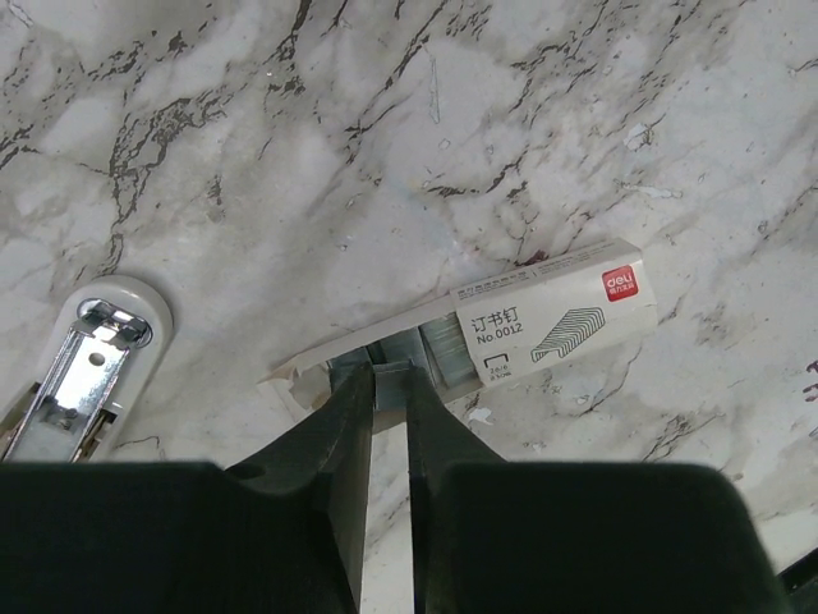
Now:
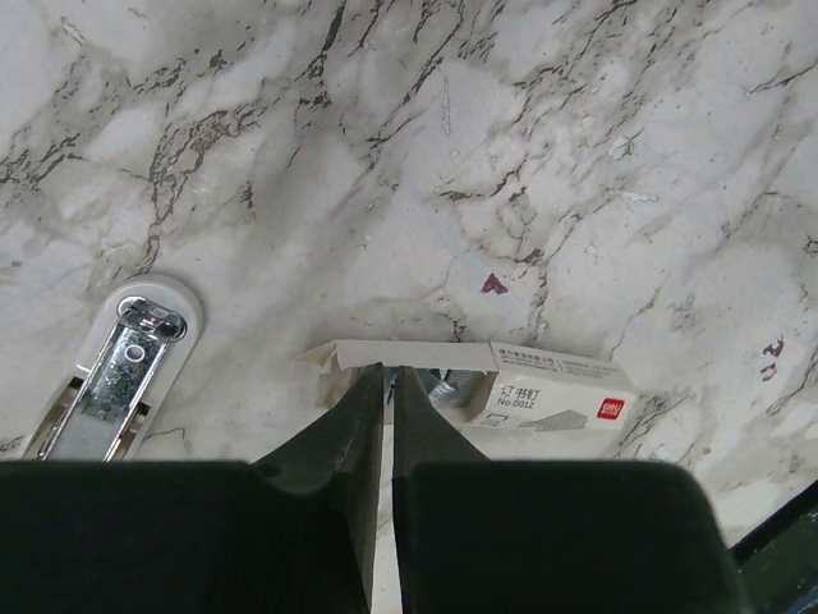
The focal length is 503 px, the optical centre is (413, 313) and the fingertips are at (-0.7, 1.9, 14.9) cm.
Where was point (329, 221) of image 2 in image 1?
[305, 220]
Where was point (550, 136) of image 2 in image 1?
[555, 123]
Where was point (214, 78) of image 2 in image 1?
[174, 63]
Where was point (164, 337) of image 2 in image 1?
[127, 342]
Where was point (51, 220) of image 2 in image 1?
[9, 217]
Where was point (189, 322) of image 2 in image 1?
[155, 327]
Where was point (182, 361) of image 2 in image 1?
[149, 367]
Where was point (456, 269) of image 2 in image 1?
[449, 272]
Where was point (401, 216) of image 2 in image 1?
[386, 214]
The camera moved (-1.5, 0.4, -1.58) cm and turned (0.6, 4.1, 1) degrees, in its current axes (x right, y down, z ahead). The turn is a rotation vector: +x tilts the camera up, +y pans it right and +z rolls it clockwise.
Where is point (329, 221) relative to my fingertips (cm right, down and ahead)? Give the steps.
Match in image 1: (305, 220)
Lens distortion: small
Corrected for the turn = (305, 220) rotated by (-0.6, -4.1, -1) degrees = (265, 226)
Parallax in x = 265 - 329 = -64 px
Pixels from centre = 265 - 413 = -148 px
Depth = (focal length × move right - pixels from centre × move ahead) / parallax = (503 × (-1.5) - (-148) × (-1.58)) / (-64) = (-754.5 - 233.84) / (-64) = -988.34 / (-64) = 15.4 cm
Right of the camera = (x - centre x) × depth / focal length = (329 - 413) × 15.4 / 503 = -2.6 cm
Down from the camera = (y - centre y) × depth / focal length = (221 - 313) × 15.4 / 503 = -2.8 cm
Offset = (right, down, depth) - fingertips = (-2.6, -2.8, 15.4) - (-0.7, 1.9, 14.9) = (-1.9, -4.7, 0.5) cm
Would closing now pinch that exact spot? no
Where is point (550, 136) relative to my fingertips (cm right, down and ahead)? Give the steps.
Match in image 1: (555, 123)
Lens distortion: small
Corrected for the turn = (555, 123) rotated by (-0.6, -4.1, -1) degrees = (513, 130)
Parallax in x = 513 - 550 = -37 px
Pixels from centre = 513 - 413 = 100 px
Depth = (focal length × move right - pixels from centre × move ahead) / parallax = (503 × (-1.5) - 100 × (-1.58)) / (-37) = (-754.5 - (-158)) / (-37) = -596.5 / (-37) = 16.1 cm
Right of the camera = (x - centre x) × depth / focal length = (550 - 413) × 16.1 / 503 = 4.4 cm
Down from the camera = (y - centre y) × depth / focal length = (136 - 313) × 16.1 / 503 = -5.7 cm
Offset = (right, down, depth) - fingertips = (4.4, -5.7, 16.1) - (-0.7, 1.9, 14.9) = (5.1, -7.6, 1.2) cm
Would closing now pinch that exact spot? no
